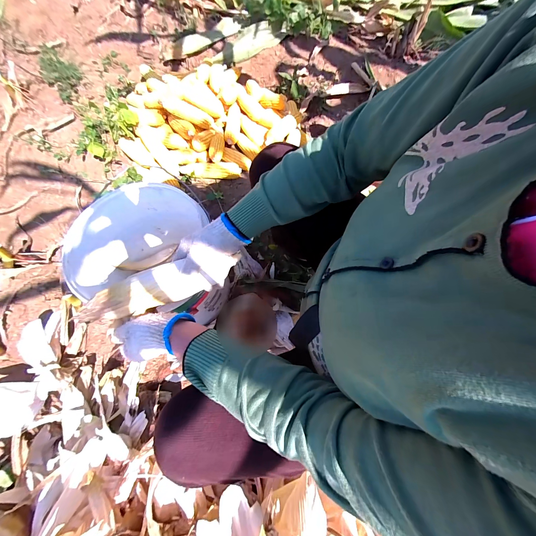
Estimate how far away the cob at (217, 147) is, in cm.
87.9
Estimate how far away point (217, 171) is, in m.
0.863
